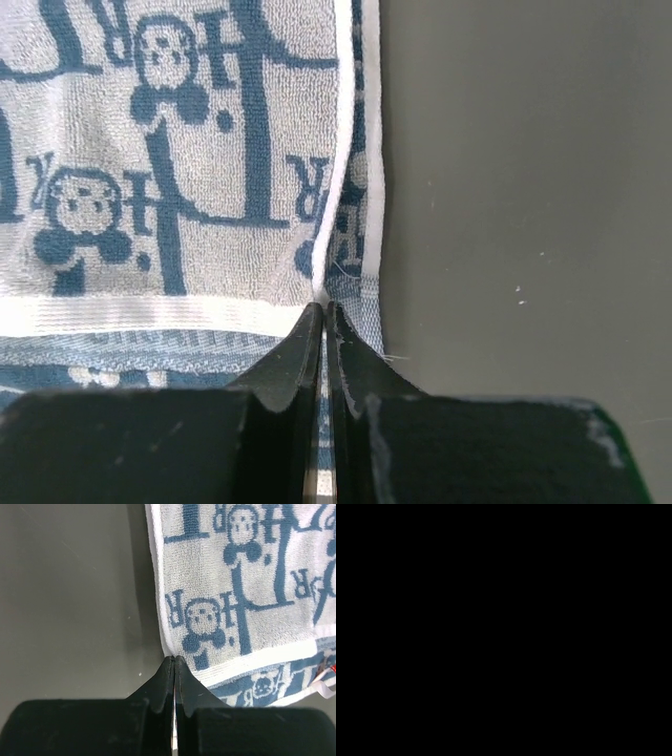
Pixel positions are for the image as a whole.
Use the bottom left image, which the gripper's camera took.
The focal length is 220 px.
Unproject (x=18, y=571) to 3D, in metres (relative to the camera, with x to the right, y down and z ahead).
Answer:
(-0.078, -0.031, 0.118)

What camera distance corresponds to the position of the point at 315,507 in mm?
166

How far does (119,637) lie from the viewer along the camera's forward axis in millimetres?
152

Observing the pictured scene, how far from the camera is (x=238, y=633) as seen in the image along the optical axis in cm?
16.6

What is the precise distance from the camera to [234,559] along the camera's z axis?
0.151 meters

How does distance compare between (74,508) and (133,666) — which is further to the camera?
(133,666)

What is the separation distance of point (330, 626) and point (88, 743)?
0.257 meters

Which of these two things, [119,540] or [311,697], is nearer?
[119,540]

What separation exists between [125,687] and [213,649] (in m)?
0.071

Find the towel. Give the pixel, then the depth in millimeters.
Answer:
(244,581), 159 millimeters

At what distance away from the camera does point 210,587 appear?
0.488 feet

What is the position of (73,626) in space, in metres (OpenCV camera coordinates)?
(-0.058, -0.002, 0.138)

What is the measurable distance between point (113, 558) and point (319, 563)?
16.9 cm

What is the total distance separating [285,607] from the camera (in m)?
0.180

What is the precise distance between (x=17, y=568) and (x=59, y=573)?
0.065 ft

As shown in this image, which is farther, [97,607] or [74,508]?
[97,607]

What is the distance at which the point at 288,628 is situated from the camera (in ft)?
0.604

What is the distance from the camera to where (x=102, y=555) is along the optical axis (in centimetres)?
13.1
